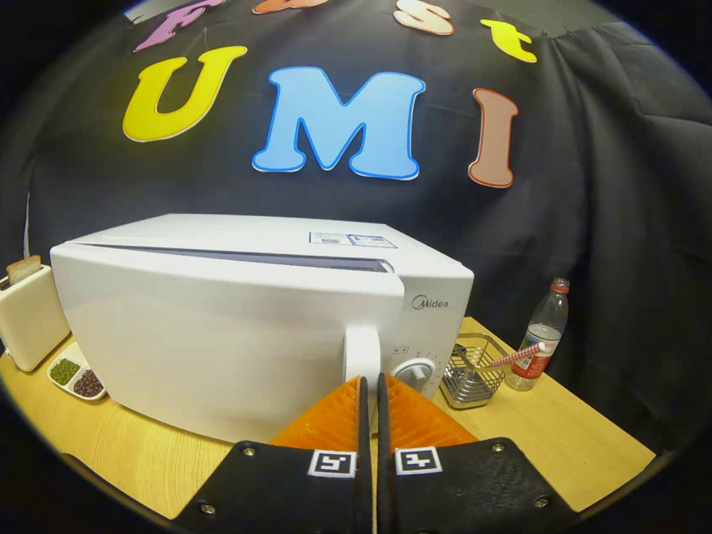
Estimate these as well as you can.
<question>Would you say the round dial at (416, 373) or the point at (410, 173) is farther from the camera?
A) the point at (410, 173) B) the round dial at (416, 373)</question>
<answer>A</answer>
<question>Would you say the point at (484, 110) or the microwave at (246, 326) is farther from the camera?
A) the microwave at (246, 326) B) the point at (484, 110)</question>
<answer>B</answer>
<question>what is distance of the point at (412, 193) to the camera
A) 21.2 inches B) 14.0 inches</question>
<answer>A</answer>
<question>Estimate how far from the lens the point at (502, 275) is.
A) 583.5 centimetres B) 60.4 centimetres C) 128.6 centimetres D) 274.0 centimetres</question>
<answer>B</answer>
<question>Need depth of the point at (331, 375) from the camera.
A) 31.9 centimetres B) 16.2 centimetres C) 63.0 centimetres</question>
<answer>B</answer>
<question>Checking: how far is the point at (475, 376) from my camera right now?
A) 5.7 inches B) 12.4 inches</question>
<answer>B</answer>
